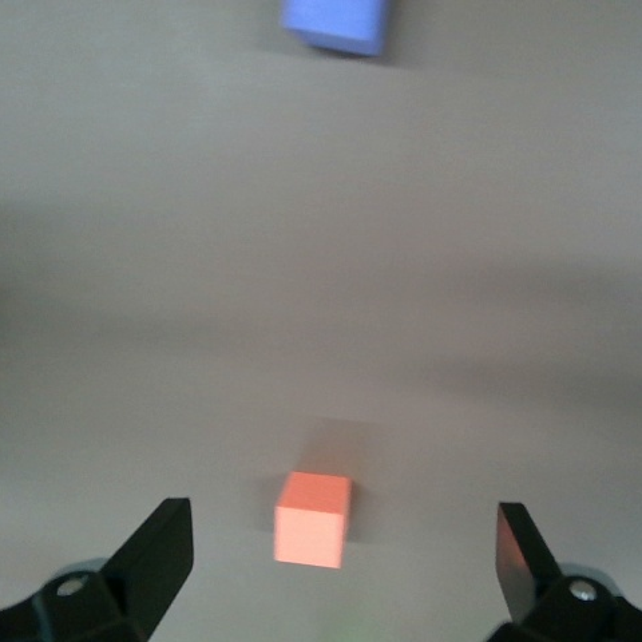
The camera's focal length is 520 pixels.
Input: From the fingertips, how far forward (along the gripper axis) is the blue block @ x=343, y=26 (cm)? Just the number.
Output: 20.9
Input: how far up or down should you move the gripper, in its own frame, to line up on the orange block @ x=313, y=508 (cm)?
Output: down: 15.1
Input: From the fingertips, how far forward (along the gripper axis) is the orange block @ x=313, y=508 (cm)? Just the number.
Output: 30.6
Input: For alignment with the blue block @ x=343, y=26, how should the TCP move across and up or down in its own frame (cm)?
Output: left: 1.4; up: 23.6
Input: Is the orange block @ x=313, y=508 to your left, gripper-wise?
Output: Yes
